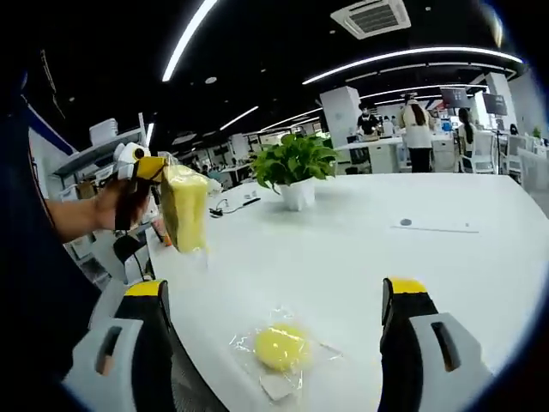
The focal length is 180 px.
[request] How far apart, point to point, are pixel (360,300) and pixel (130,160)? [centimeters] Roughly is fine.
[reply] I get 48 centimeters.
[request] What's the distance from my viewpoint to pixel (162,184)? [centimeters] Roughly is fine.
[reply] 18 centimeters, roughly.
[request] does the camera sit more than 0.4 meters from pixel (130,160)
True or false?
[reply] False
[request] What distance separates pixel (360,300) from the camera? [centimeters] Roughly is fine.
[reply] It's about 27 centimeters away.
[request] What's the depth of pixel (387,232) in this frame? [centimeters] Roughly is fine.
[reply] It's roughly 43 centimeters from the lens.
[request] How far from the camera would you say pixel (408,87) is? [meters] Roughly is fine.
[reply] I'd estimate 3.89 meters.
